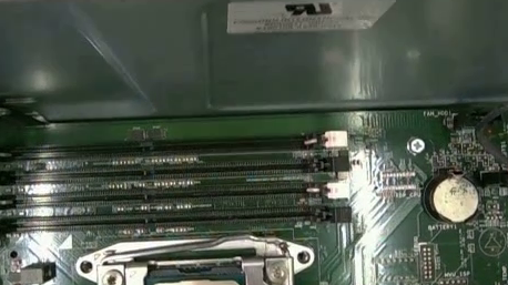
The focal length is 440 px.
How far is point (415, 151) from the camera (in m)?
0.193
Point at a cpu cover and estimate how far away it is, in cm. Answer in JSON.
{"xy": [196, 263], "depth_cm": 18.5}
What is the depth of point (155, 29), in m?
0.089
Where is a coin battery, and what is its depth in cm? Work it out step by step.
Location: (449, 194)
Endpoints: (431, 178), (470, 217)
Apparent span = sqrt((470 - 431)^2 + (217 - 178)^2) = 55 px
Physical span: about 2.3 cm
Depth = focal length * physical span / apparent span = 440 * 2.3 / 55 = 18.4 cm
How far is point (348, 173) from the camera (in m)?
0.177
